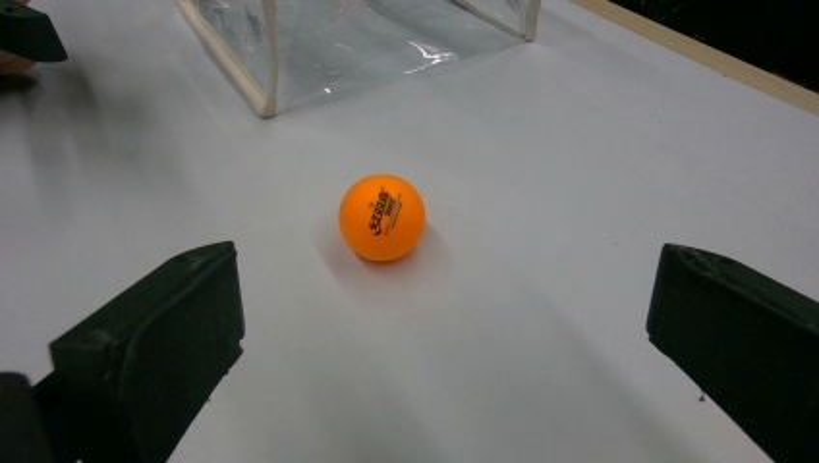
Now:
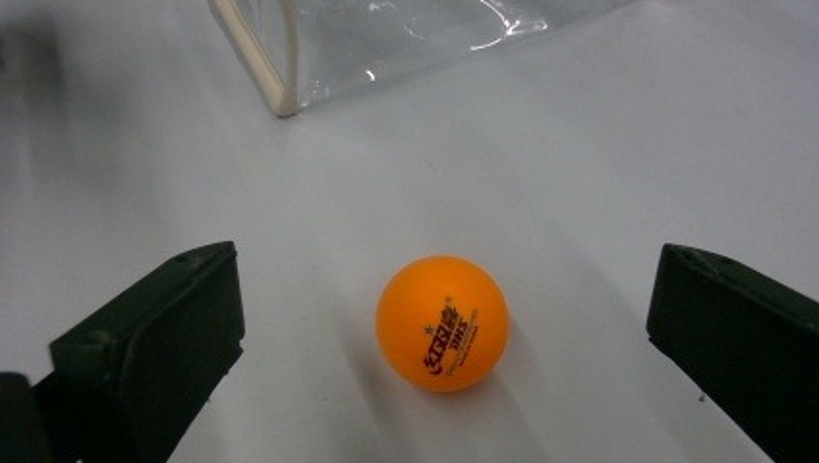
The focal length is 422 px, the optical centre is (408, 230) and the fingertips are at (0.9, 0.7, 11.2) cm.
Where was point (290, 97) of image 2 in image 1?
[271, 103]
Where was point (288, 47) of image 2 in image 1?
[272, 73]
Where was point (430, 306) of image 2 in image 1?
[372, 192]
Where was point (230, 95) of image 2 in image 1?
[224, 104]
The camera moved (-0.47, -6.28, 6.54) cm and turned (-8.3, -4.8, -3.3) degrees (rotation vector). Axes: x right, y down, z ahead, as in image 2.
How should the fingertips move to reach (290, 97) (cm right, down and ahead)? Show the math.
Match in image 1: (271, 103)
Lens distortion: small
Without the rotation = (271, 103) rotated by (8.3, 4.8, 3.3) degrees = (312, 30)
Parallax in y = 30 - 97 = -67 px
Pixels from centre = 30 - 230 = -200 px
Depth = (focal length · move down - pixels from centre · move ahead) / parallax = (422 · (-6.28) - (-200) · 6.54) / (-67) = (-2650.16 - (-1308)) / (-67) = -1342.16 / (-67) = 20.0 cm
Right of the camera = (x - centre x) · depth / focal length = (290 - 408) · 20.0 / 422 = -5.6 cm
Down from the camera = (y - centre y) · depth / focal length = (97 - 230) · 20.0 / 422 = -6.3 cm
Offset = (right, down, depth) - fingertips = (-5.6, -6.3, 20.0) - (0.9, 0.7, 11.2) = (-6.5, -7.0, 8.8) cm
Is that point where the fingertips would close? no
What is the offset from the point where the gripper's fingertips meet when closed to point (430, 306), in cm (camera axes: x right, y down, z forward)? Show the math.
Match in image 1: (372, 192)
Lens distortion: small
Without the rotation = (372, 192) rotated by (8.3, 4.8, 3.3) degrees = (411, 128)
Parallax in y = 128 - 306 = -178 px
Pixels from centre = 128 - 230 = -102 px
Depth = (focal length · move down - pixels from centre · move ahead) / parallax = (422 · (-6.28) - (-102) · 6.54) / (-178) = (-2650.16 - (-667.08)) / (-178) = -1983.08 / (-178) = 11.1 cm
Right of the camera = (x - centre x) · depth / focal length = (430 - 408) · 11.1 / 422 = 0.6 cm
Down from the camera = (y - centre y) · depth / focal length = (306 - 230) · 11.1 / 422 = 2.0 cm
Offset = (right, down, depth) - fingertips = (0.6, 2.0, 11.1) - (0.9, 0.7, 11.2) = (-0.3, 1.3, -0.1) cm
Is that point where the fingertips would close? maybe
